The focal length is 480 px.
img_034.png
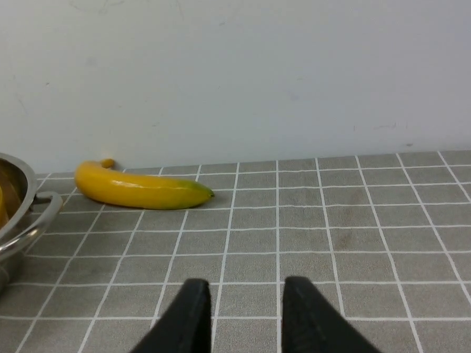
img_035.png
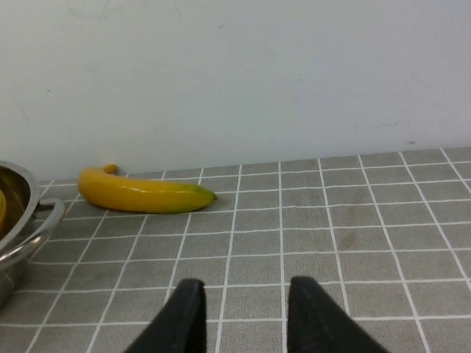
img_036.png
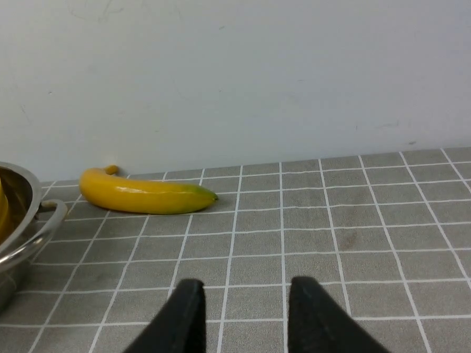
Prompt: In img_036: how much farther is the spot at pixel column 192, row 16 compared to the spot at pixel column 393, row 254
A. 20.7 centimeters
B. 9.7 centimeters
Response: B

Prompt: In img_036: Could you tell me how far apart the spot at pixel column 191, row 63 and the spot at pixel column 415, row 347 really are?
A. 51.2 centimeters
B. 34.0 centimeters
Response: B

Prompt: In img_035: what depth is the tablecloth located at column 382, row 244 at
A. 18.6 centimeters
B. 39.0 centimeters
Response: B

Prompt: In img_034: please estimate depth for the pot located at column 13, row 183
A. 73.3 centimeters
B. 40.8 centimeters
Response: B

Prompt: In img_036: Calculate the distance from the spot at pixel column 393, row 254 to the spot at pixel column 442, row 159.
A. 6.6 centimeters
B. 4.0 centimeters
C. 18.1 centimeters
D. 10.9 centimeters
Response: C

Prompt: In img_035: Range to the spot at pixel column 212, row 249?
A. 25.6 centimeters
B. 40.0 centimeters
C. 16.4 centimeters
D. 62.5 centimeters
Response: B

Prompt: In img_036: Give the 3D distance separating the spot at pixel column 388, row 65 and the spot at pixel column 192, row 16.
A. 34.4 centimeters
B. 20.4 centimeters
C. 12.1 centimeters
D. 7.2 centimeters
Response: B

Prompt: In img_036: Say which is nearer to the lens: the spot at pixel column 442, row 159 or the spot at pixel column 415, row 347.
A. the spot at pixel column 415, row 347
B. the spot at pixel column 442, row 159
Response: A

